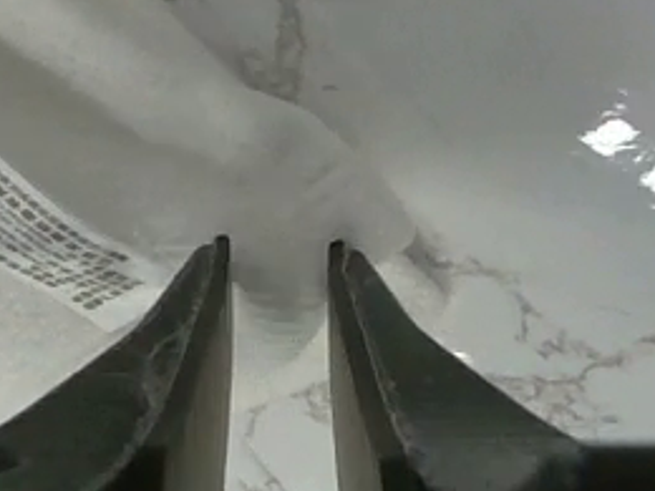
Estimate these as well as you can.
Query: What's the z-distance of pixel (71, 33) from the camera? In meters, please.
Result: 0.153 meters
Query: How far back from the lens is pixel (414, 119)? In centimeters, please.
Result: 15.7 centimeters
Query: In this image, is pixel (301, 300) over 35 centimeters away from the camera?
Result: no
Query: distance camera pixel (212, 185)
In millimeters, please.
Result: 163 millimeters
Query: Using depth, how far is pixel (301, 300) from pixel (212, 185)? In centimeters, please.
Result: 2.7 centimeters
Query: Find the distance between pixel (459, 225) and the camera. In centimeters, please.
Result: 16.7 centimeters
